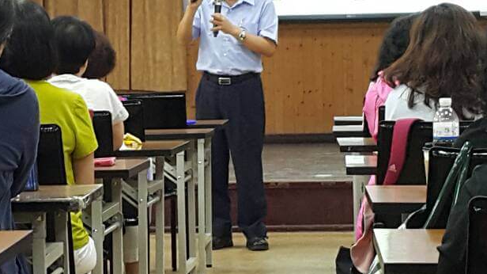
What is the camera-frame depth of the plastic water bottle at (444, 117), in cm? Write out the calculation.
Opposite edges: (446, 97), (445, 141)
True size parallel to the image plane: about 12.2 cm
Size in pixels = sqrt((446 - 445)^2 + (141 - 97)^2) = 44 px
Focal length: about 1390 px
Distance = focal length * true size / size in pixels = 1390 * 12.2 / 44 = 385.4 cm
